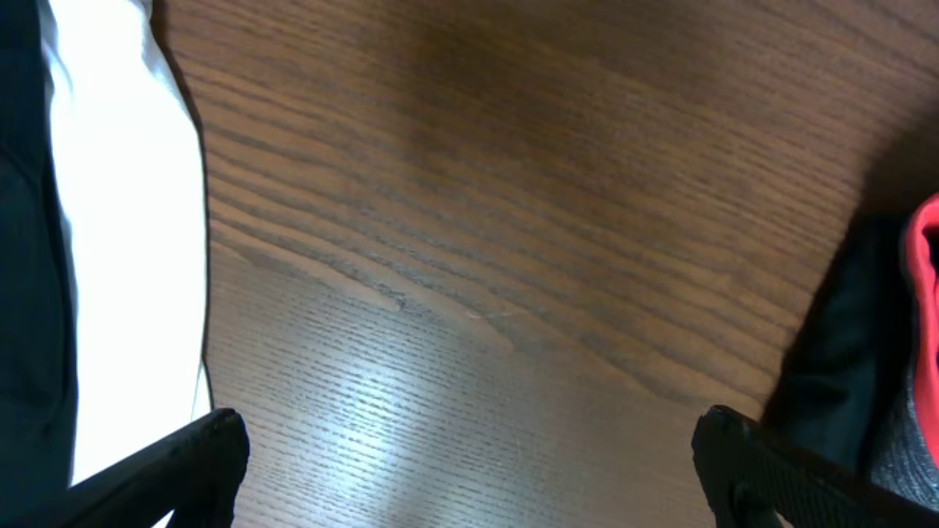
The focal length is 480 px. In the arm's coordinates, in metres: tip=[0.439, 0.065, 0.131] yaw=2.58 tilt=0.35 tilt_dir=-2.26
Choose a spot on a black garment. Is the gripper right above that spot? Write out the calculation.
Black garment: pixel (37, 343)
Where the gripper would land: (456, 302)
Gap right in the image ≈ -0.193 m
Gap up in the image ≈ -0.018 m
Image right, in the arm's axes = (cos(yaw), sin(yaw)) = (cos(2.58), sin(2.58)) = (-0.846, 0.533)
Image up, in the arm's axes = (-sin(yaw), cos(yaw)) = (-0.533, -0.846)
Move = gap right × image right + gap up × image up = -0.193 × (-0.846, 0.533) + (-0.018) × (-0.533, -0.846) = (0.173, -0.088) m
Target = tip + move = (0.439, 0.065) + (0.173, -0.088) = (0.612, -0.023) m
Distance to move = √(0.173² + (-0.088)²) = 0.194 m
Lined up (within 0.02 m)? 0.194 ≥ 0.02, so no
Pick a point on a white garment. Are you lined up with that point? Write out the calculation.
White garment: pixel (125, 138)
Where the gripper would land: (456, 302)
Gap right in the image ≈ -0.150 m
Gap up in the image ≈ 0.075 m
Image right, in the arm's axes = (cos(yaw), sin(yaw)) = (cos(2.58), sin(2.58)) = (-0.846, 0.533)
Image up, in the arm's axes = (-sin(yaw), cos(yaw)) = (-0.533, -0.846)
Move = gap right × image right + gap up × image up = -0.150 × (-0.846, 0.533) + 0.075 × (-0.533, -0.846) = (0.087, -0.143) m
Target = tip + move = (0.439, 0.065) + (0.087, -0.143) = (0.526, -0.078) m
Distance to move = √(0.087² + (-0.143)²) = 0.167 m
Lined up (within 0.02 m)? 0.167 ≥ 0.02, so no
